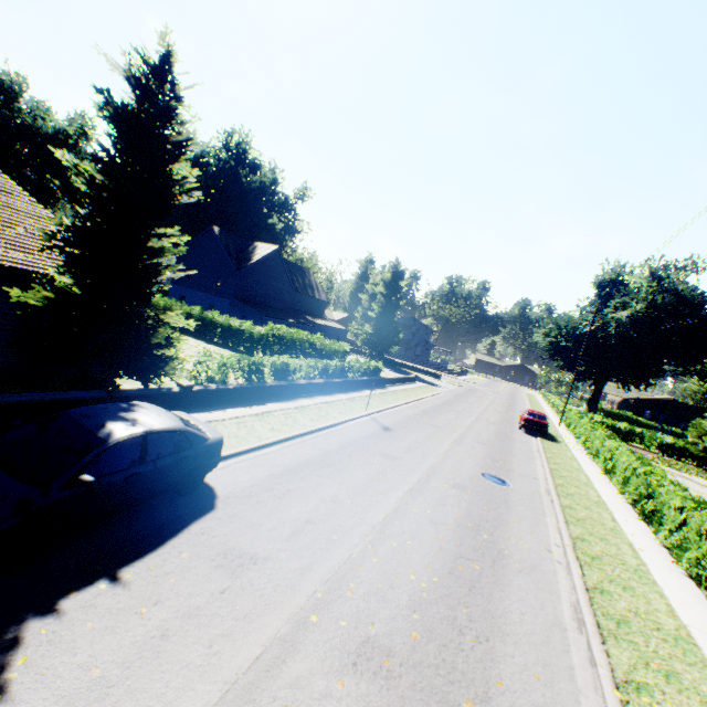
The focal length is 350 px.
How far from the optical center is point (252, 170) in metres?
53.3

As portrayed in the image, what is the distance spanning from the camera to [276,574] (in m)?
6.00

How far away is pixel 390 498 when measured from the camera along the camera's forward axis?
9.93 meters

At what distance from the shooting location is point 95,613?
179 inches

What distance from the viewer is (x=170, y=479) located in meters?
6.96

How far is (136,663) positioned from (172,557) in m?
1.77

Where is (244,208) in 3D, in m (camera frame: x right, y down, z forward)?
(-17.60, -23.50, 57.19)

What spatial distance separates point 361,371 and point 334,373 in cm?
429

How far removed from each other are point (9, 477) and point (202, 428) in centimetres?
351

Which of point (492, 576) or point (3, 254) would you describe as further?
point (3, 254)

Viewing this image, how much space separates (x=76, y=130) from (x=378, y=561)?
74.0m

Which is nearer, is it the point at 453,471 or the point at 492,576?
the point at 492,576

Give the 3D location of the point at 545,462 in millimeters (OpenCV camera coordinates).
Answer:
(10090, 5728, 18609)

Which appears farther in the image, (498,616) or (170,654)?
(498,616)

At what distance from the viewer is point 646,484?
14.0 meters

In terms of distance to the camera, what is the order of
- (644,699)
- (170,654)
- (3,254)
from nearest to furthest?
(170,654) → (644,699) → (3,254)

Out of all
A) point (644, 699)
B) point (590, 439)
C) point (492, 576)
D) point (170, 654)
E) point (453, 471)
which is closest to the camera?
point (170, 654)

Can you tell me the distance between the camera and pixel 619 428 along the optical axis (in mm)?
36688

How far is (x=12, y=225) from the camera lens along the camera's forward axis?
11.1 meters

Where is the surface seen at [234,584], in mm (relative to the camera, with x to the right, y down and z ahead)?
(-1870, 3644, 5566)

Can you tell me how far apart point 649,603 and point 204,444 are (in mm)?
10571

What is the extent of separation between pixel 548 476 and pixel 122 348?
17649 mm

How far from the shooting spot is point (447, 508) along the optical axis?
10.3 m
